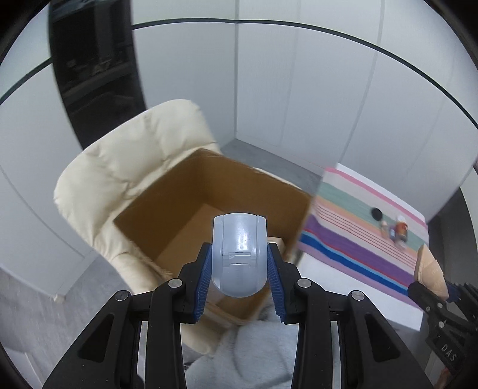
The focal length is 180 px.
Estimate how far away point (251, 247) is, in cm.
11.7
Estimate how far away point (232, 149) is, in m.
1.51
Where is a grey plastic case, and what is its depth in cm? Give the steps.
Position in the image: (239, 254)
Endpoints: (239, 298), (240, 212)
Span in pixels = √((240 − 239)² + (298 − 212)²) = 86 px
Real span ≈ 5.9 cm
Distance from the camera = focal length × real span ÷ span in pixels = 180 × 5.9 ÷ 86 = 12.3 cm
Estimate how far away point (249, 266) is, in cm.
11.3
